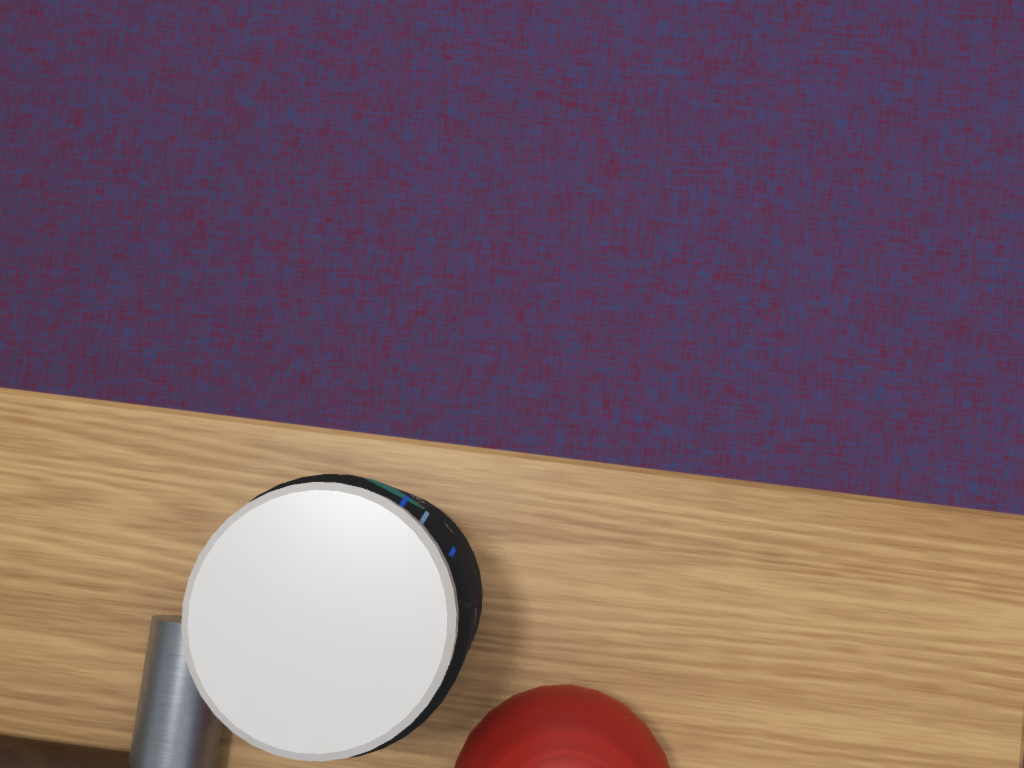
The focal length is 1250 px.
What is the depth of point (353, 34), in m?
1.066
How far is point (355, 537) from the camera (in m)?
0.290
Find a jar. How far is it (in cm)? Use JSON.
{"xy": [330, 616], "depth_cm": 28.8}
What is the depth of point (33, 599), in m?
0.408
